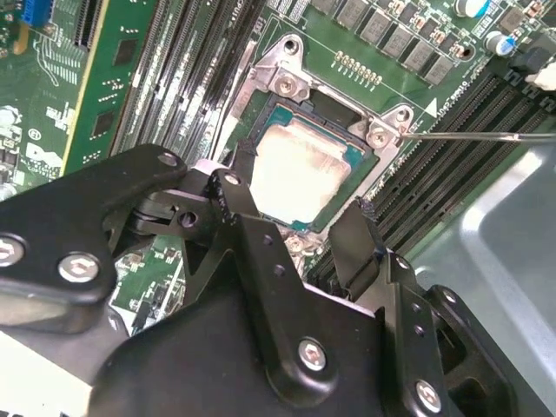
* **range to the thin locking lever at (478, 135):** 11 cm
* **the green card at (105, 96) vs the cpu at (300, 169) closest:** the green card
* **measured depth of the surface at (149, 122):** 15 cm
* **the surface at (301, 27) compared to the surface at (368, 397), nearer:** the surface at (368, 397)
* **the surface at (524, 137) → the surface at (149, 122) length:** 14 cm
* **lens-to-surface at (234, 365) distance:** 6 cm
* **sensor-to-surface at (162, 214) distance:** 10 cm
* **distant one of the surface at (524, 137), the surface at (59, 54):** the surface at (59, 54)
